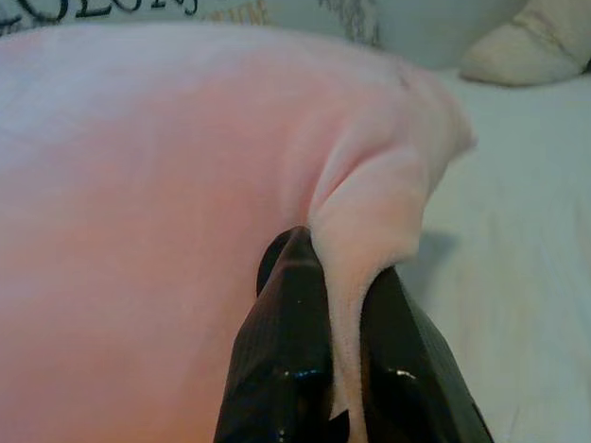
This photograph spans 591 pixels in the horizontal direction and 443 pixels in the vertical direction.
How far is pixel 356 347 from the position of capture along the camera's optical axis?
2.41 inches

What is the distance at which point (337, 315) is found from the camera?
0.063 metres

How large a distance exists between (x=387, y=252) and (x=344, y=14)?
1039 mm

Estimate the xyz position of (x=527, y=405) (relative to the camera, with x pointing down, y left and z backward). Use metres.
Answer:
(0.128, -0.160, -0.264)

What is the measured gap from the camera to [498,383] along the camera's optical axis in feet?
0.919

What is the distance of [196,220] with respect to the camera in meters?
0.110

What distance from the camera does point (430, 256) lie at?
406 millimetres

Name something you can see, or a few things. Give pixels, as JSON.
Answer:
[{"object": "pink blanket", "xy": [137, 183]}]

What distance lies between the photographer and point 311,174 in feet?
0.374

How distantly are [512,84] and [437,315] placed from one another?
0.714 metres

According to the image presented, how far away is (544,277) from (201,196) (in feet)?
1.224

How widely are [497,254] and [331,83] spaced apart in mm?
341

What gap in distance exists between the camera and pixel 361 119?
4.75 inches

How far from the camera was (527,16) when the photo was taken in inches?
32.65

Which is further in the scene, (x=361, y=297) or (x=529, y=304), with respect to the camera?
(x=529, y=304)

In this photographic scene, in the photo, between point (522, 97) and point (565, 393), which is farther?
point (522, 97)

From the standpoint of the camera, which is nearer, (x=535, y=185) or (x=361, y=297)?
(x=361, y=297)

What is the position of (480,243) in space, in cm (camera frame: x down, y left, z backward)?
(2.4, -20.3, -41.8)
